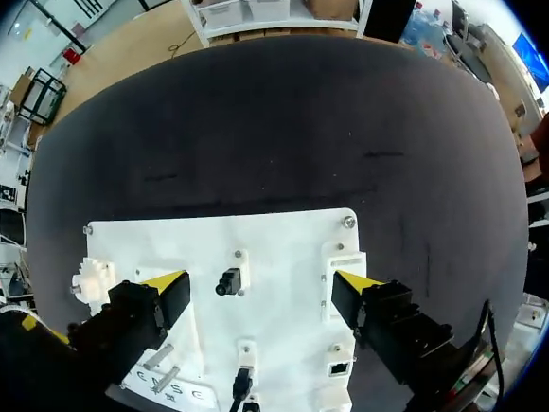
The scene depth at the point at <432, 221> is 148 mm.
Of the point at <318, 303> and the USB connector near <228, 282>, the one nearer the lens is the USB connector near <228, 282>.
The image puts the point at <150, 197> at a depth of 169 mm.
